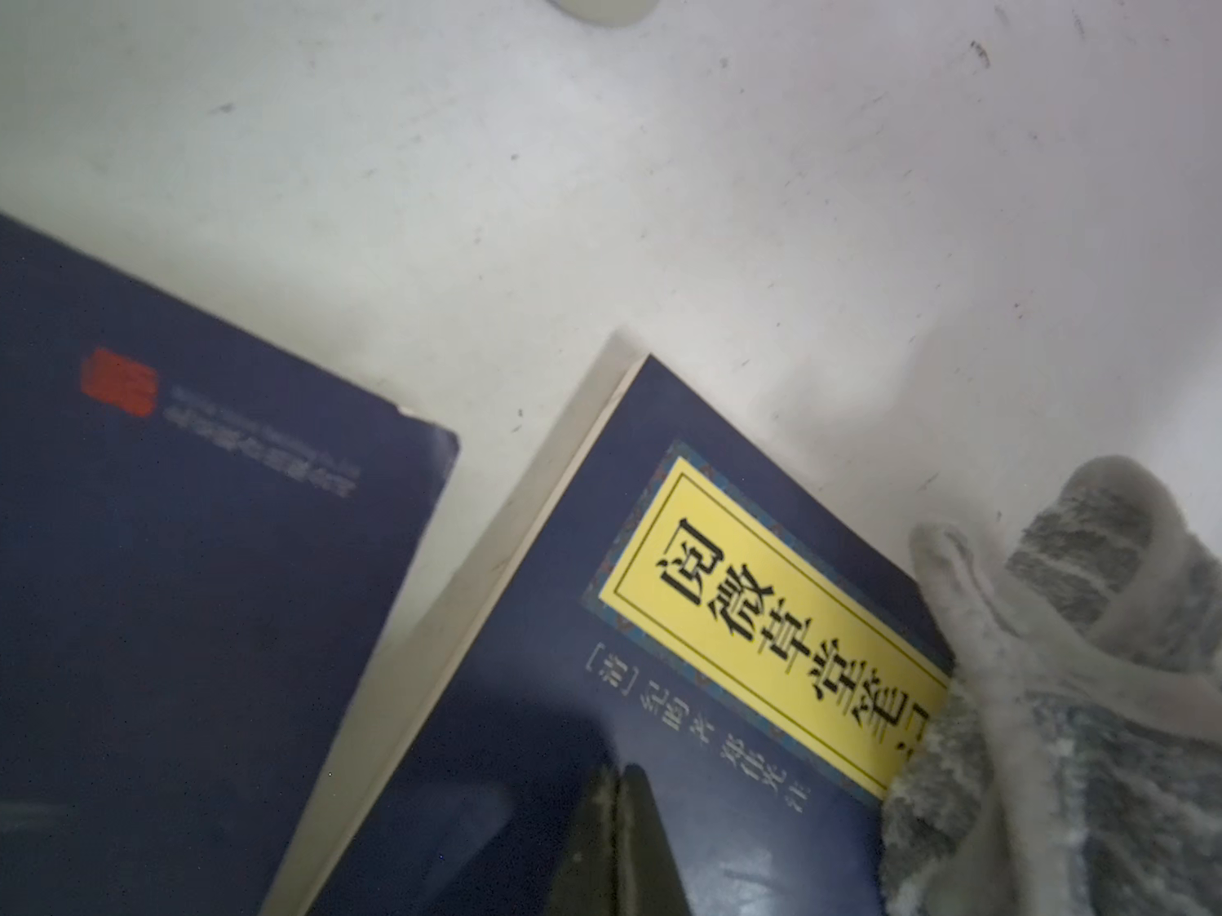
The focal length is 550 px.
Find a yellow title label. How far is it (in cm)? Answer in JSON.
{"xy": [768, 629], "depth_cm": 11.3}
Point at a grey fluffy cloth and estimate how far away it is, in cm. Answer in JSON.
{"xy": [1117, 764], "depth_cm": 9.7}
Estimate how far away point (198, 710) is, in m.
0.075
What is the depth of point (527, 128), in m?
0.100
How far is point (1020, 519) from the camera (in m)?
0.144
